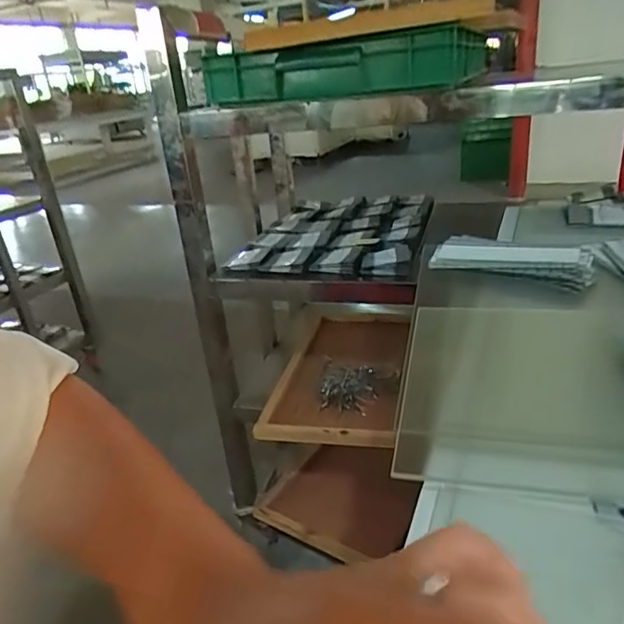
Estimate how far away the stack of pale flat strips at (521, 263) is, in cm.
49.3
